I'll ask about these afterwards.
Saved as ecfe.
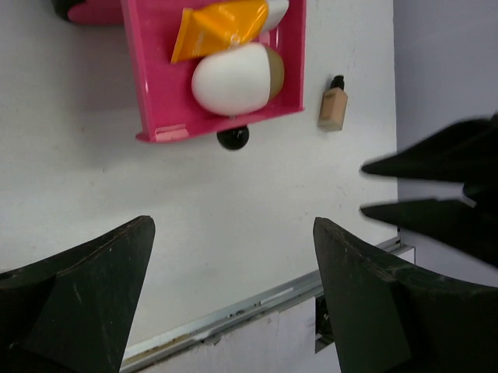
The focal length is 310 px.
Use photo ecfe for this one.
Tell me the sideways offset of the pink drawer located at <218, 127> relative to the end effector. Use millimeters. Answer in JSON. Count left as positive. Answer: {"left_mm": 16}
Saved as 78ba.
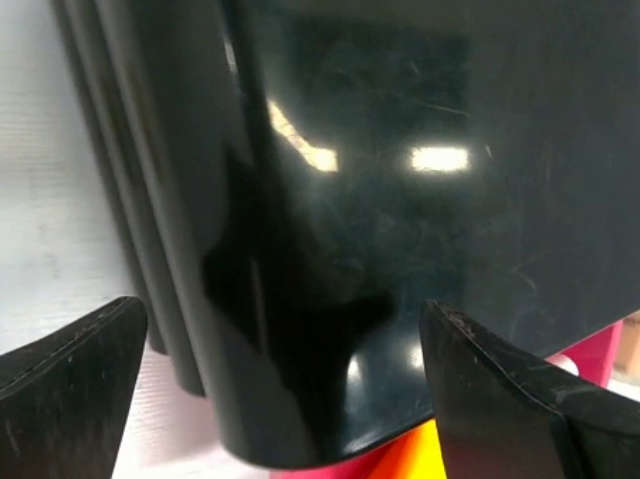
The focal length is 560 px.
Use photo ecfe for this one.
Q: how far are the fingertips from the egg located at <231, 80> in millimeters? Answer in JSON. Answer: {"result_mm": 154}
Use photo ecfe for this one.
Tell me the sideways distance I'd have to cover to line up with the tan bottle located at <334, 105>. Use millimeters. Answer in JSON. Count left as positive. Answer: {"left_mm": -159}
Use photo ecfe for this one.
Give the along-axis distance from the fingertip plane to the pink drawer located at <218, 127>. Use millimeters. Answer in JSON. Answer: {"result_mm": 118}
